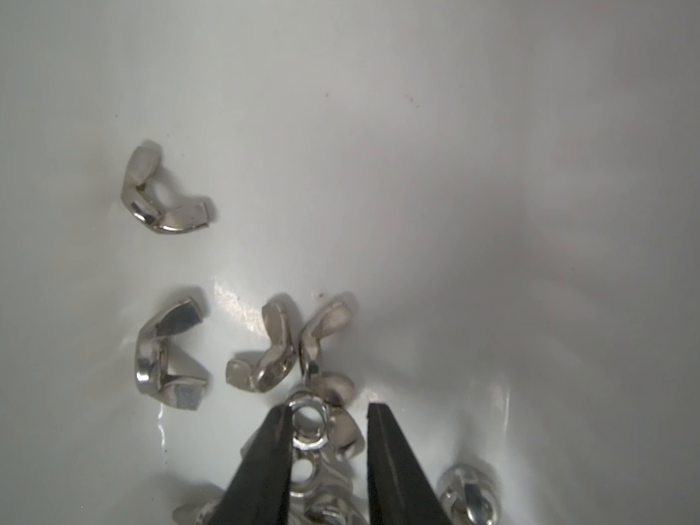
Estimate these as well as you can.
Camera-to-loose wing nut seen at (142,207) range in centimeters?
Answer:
11.5
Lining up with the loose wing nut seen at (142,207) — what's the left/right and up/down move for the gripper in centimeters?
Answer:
left 6.6, up 4.4
